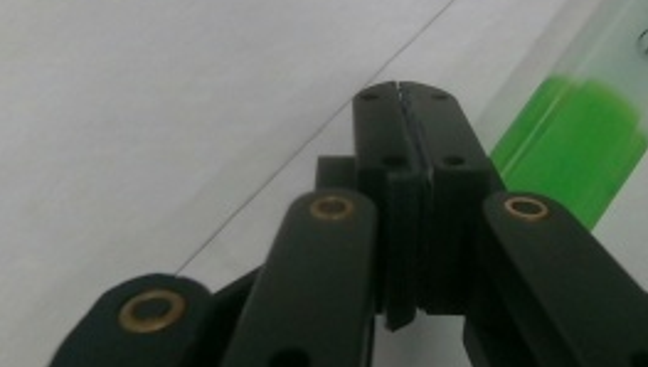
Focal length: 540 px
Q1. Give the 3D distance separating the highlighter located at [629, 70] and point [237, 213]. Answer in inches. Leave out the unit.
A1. 3.5

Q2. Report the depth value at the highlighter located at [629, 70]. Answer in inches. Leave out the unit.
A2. 4.4

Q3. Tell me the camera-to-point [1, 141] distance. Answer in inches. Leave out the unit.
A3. 4.5

